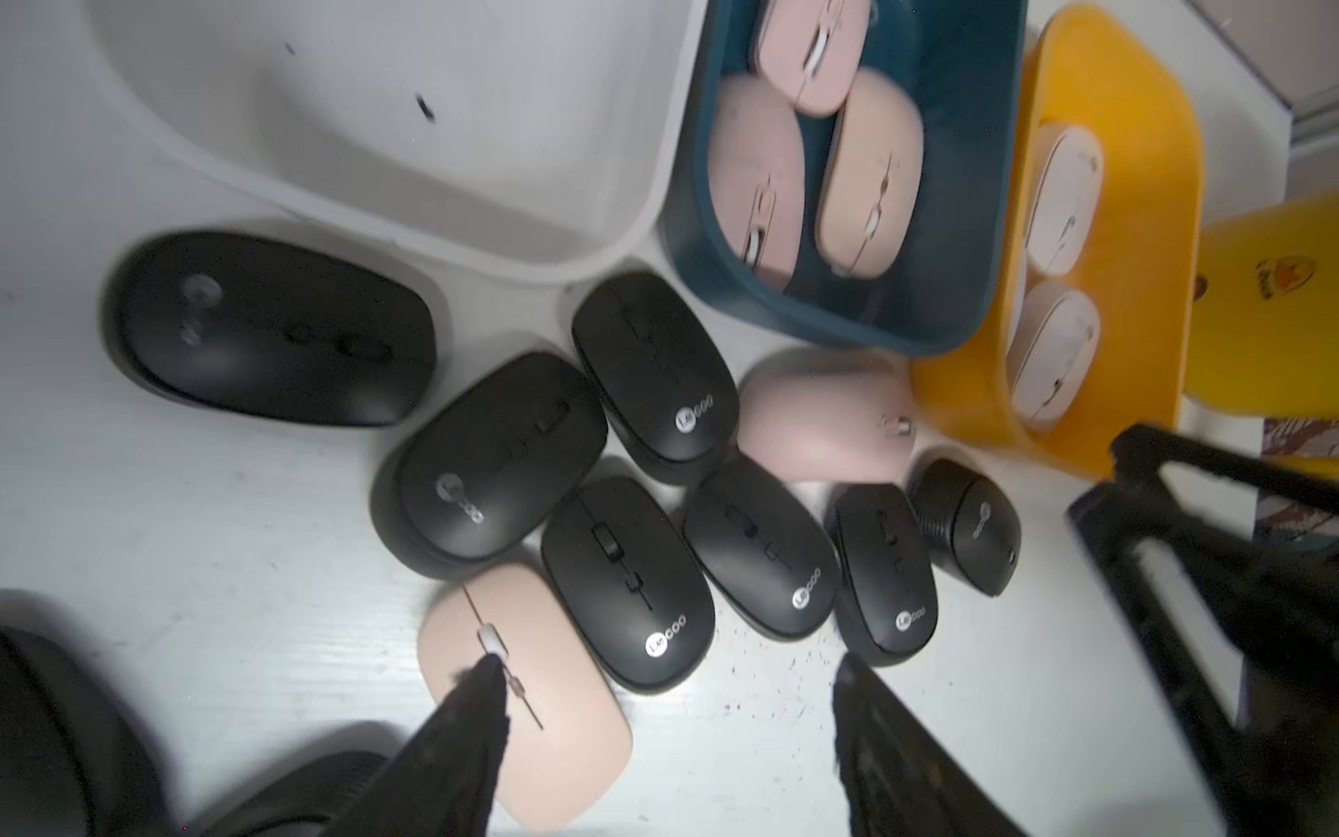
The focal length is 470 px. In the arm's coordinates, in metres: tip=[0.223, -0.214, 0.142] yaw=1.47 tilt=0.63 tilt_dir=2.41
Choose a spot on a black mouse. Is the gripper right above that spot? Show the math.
Black mouse: at (248, 323)
Going straight down, the gripper lands at: (561, 543)
Error right in the image ≈ -0.103 m
Error up in the image ≈ 0.078 m
Image right, in the arm's axes = (cos(yaw), sin(yaw)) = (cos(1.47), sin(1.47)) = (0.101, 0.995)
Image up, in the arm's axes = (-sin(yaw), cos(yaw)) = (-0.995, 0.101)
Move = error right × image right + error up × image up = -0.103 × (0.101, 0.995) + 0.078 × (-0.995, 0.101) = (-0.088, -0.095) m
Goal = tip + move = (0.223, -0.214) + (-0.088, -0.095) = (0.135, -0.309) m
Length of the move = √((-0.088)² + (-0.095)²) = 0.129 m
Lined up (within 0.02 m)? 0.129 ≥ 0.02, so no
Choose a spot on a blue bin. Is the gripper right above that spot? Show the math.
Blue bin: at (946, 47)
Going straight down, the gripper lands at: (561, 543)
Error right in the image ≈ 0.219 m
Error up in the image ≈ 0.251 m
Image right, in the arm's axes = (cos(yaw), sin(yaw)) = (cos(1.47), sin(1.47)) = (0.101, 0.995)
Image up, in the arm's axes = (-sin(yaw), cos(yaw)) = (-0.995, 0.101)
Move = error right × image right + error up × image up = 0.219 × (0.101, 0.995) + 0.251 × (-0.995, 0.101) = (-0.228, 0.243) m
Goal = tip + move = (0.223, -0.214) + (-0.228, 0.243) = (-0.005, 0.029) m
Length of the move = √((-0.228)² + 0.243²) = 0.333 m
Lined up (within 0.02 m)? 0.333 ≥ 0.02, so no
